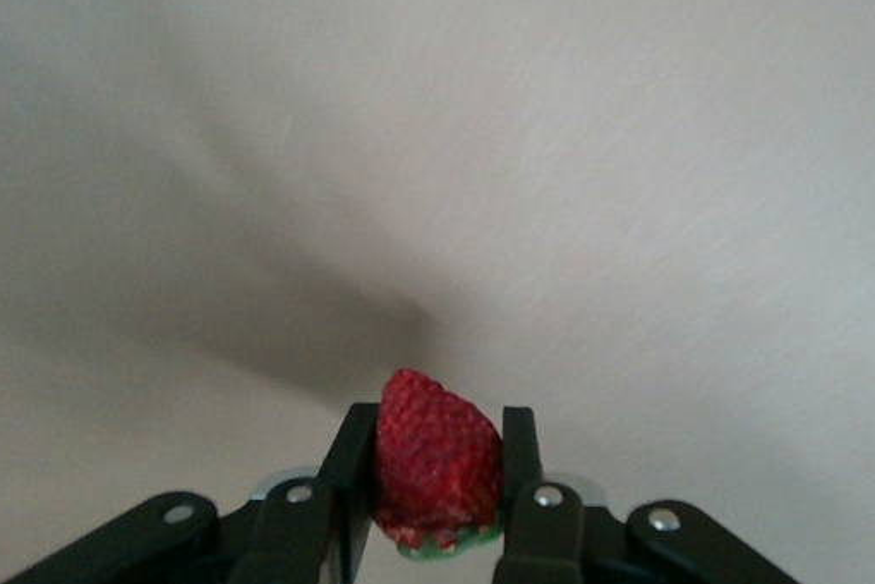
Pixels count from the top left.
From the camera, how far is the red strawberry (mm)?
129 millimeters
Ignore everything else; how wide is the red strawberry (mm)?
28 millimeters
